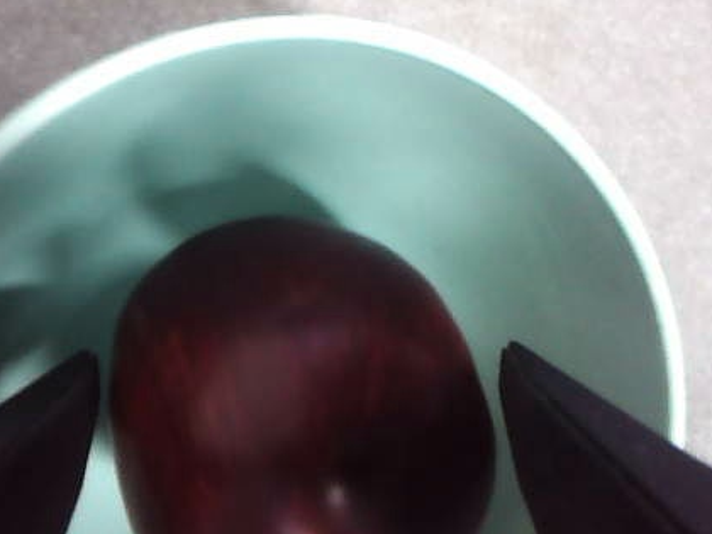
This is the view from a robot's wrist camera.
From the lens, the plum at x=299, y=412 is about 92 mm away.
